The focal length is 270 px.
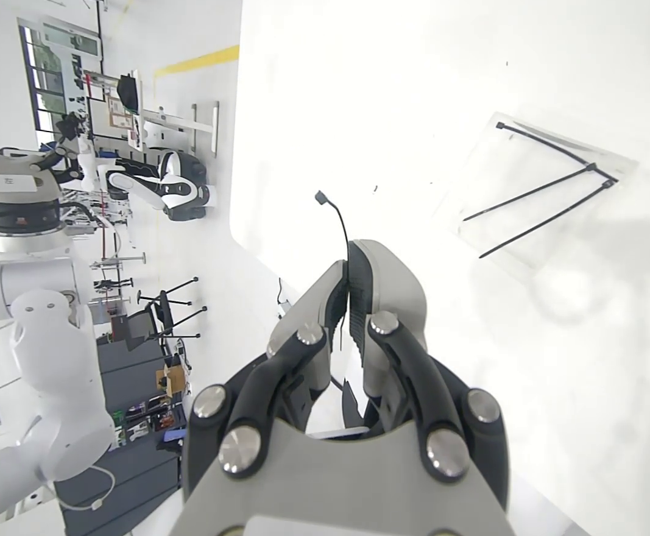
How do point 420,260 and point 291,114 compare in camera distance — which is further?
point 291,114

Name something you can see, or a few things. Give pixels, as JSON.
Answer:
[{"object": "clear sheet", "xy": [543, 135]}]

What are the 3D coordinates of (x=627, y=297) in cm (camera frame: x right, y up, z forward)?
(20.4, -2.0, 16.7)

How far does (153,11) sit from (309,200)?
4.958 m

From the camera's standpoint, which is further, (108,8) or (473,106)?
(108,8)

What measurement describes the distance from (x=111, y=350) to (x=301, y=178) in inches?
185.97

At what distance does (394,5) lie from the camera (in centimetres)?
27.9

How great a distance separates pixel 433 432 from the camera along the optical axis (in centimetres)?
5.9

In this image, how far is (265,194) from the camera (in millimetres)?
551

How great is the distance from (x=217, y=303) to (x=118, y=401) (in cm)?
235.9

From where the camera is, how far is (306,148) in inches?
16.83

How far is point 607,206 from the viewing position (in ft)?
0.556

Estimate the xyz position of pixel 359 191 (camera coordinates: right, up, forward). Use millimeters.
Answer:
(47, 101, 350)

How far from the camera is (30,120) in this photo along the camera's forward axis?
4.447 m

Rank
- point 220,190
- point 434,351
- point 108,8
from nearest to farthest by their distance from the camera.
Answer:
point 434,351, point 220,190, point 108,8

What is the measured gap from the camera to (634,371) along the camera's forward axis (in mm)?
169

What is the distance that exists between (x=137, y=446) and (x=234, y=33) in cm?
516.8

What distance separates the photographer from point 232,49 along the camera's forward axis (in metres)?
2.170
